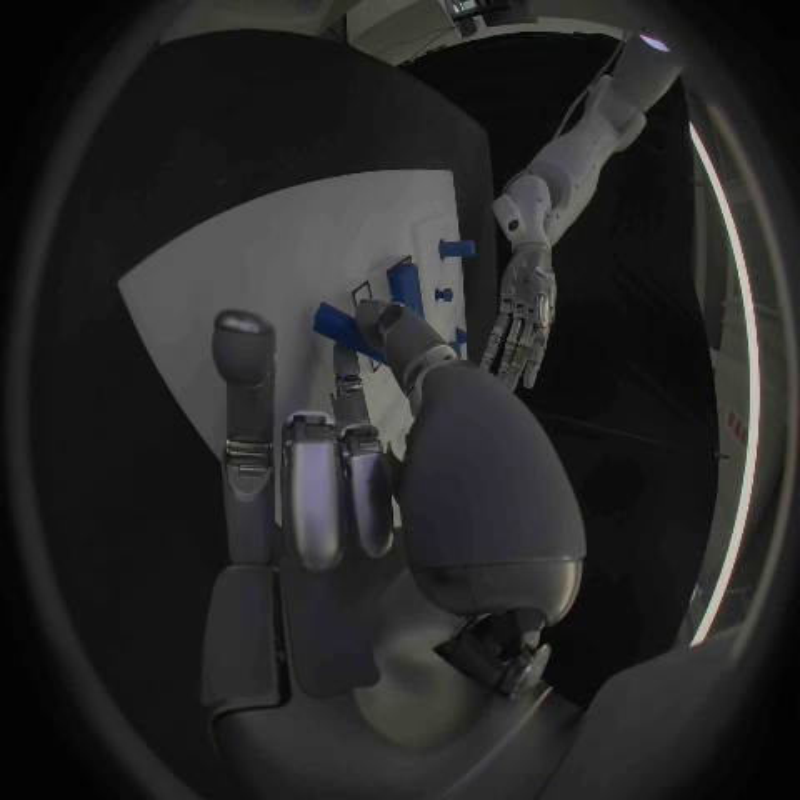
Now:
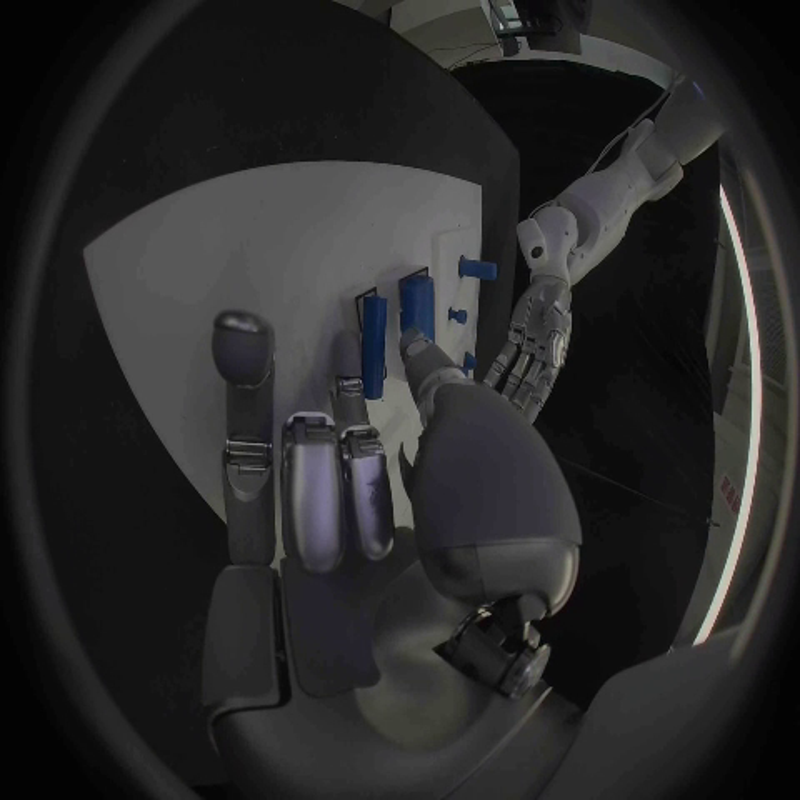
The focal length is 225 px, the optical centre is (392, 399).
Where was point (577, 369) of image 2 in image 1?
[568, 328]
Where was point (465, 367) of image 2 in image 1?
[457, 343]
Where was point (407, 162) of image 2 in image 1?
[381, 166]
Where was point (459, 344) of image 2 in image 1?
[449, 321]
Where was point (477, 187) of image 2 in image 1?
[448, 173]
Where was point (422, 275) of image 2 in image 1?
[406, 263]
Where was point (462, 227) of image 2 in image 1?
[438, 213]
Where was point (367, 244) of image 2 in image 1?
[356, 245]
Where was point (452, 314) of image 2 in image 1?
[438, 294]
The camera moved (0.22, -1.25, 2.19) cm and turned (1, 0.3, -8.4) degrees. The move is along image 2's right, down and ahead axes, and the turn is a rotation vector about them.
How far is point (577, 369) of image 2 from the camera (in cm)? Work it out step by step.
Same point in image 1: (568, 328)
Lens distortion: too large to triangulate
Estimated depth ≈ 61.3 cm
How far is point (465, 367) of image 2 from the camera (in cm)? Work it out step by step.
Same point in image 1: (457, 343)
Lens distortion: too large to triangulate
Estimated depth ≈ 32.1 cm
